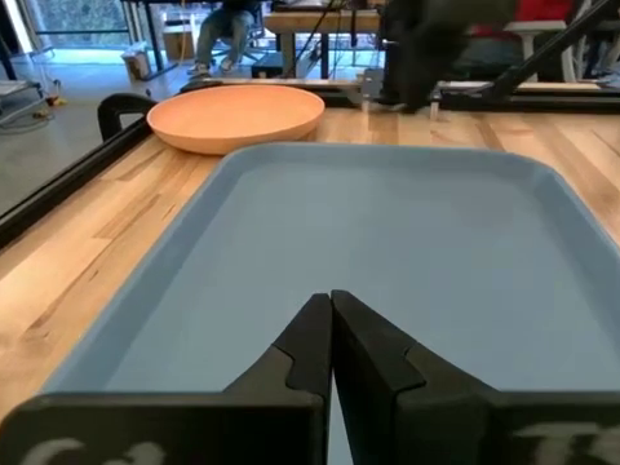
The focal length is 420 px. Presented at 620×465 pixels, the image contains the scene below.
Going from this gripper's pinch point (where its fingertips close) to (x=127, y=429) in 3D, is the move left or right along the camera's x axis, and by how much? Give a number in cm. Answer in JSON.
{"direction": "left", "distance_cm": 2.0}

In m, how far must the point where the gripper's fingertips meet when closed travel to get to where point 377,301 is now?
0.20

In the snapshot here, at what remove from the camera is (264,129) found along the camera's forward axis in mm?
613

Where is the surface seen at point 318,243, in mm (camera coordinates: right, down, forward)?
(7, 10, 367)

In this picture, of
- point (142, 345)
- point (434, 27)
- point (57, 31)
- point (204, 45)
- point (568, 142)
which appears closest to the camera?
point (142, 345)

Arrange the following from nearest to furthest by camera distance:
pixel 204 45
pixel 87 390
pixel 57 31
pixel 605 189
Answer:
1. pixel 87 390
2. pixel 605 189
3. pixel 204 45
4. pixel 57 31

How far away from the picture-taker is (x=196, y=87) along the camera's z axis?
760mm

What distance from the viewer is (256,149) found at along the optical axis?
1.642ft

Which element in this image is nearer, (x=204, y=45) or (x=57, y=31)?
(x=204, y=45)

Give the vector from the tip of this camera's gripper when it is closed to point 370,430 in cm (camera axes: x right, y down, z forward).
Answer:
(0.6, 1.4, -3.8)

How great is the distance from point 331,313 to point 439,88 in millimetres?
699

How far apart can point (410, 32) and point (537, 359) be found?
269mm

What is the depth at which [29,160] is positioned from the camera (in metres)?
2.46

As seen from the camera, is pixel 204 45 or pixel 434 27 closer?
pixel 434 27

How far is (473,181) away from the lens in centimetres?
46.8

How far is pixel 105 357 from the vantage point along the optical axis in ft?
0.84

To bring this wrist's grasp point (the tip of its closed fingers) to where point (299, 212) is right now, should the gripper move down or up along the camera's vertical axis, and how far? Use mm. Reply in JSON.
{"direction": "up", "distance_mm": 40}

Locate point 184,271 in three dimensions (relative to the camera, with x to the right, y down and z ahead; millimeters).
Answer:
(-102, 32, 333)

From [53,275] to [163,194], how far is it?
15.0 centimetres

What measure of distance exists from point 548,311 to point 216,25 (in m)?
3.61

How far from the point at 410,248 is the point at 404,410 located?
1.034ft

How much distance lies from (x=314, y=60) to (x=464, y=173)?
240.4 cm

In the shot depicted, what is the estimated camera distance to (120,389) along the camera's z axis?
0.24m

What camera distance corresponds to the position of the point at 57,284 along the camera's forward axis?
0.32 meters

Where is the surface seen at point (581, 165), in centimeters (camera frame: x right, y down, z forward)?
(31.8, -7.8, 50.4)

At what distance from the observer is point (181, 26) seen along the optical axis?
382.8 cm
